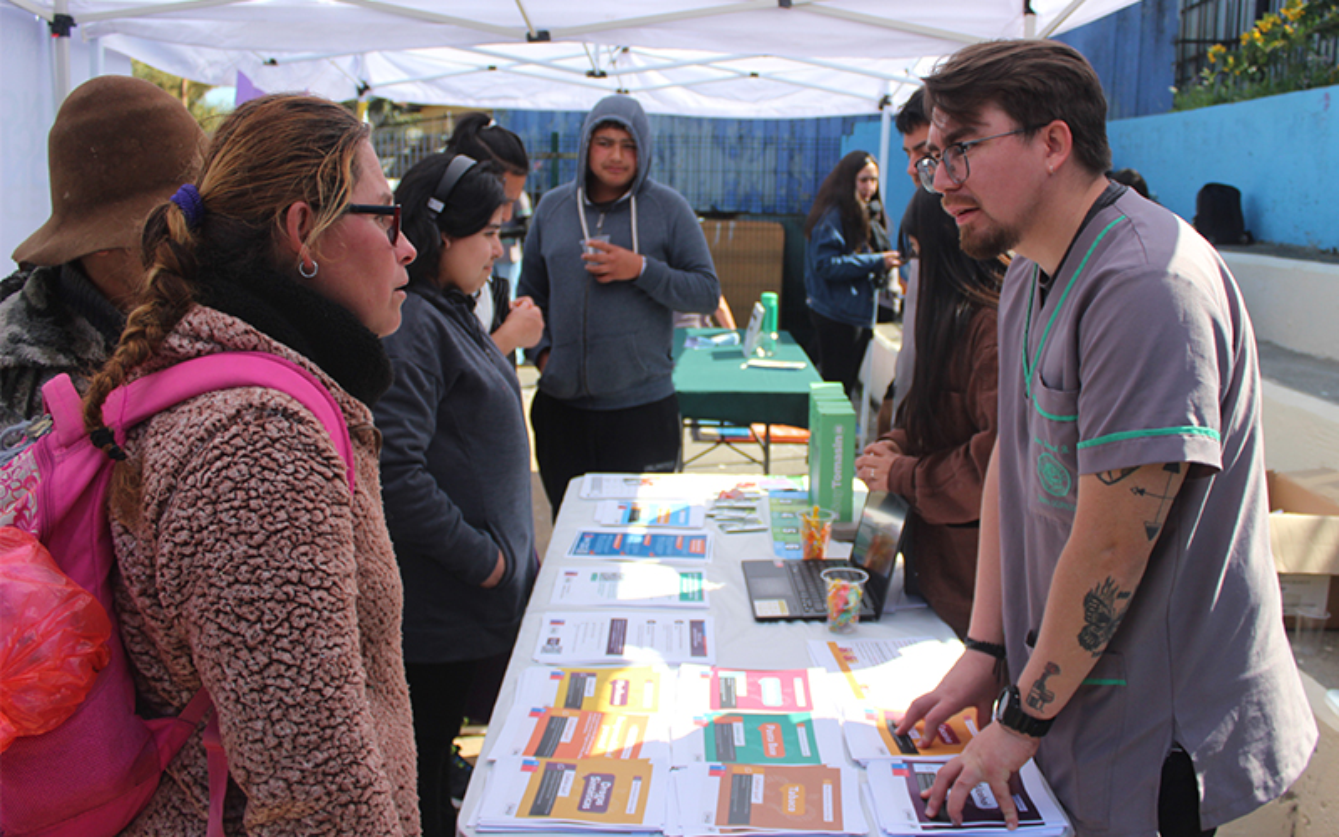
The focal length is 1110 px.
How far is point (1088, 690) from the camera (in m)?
1.238
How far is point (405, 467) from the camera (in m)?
1.747
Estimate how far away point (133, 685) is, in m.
1.020
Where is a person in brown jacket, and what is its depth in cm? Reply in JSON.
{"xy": [943, 414], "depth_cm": 177.5}
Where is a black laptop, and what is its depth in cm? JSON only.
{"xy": [807, 581], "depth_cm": 185.7}
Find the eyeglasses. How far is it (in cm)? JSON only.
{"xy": [954, 159], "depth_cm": 129.6}
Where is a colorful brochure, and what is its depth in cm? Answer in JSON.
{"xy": [625, 638], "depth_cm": 166.9}
